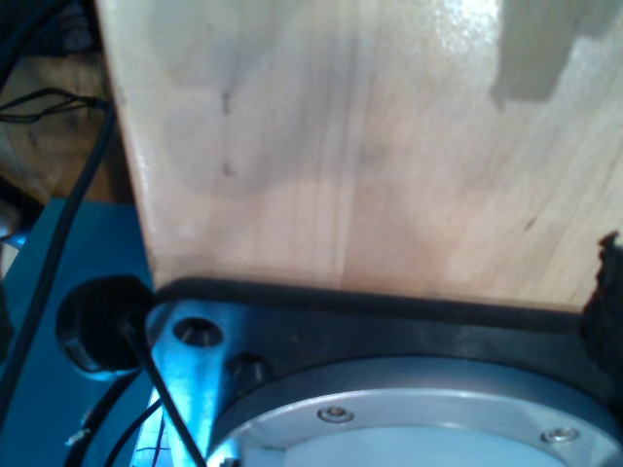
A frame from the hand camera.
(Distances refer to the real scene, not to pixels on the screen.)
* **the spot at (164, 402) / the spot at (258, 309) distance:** 3.7 centimeters.
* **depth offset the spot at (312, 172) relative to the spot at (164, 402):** -3.2 centimeters.
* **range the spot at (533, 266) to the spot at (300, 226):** 5.1 centimeters.
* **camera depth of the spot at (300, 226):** 12.7 centimeters.
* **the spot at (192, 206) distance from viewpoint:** 12.6 centimeters.
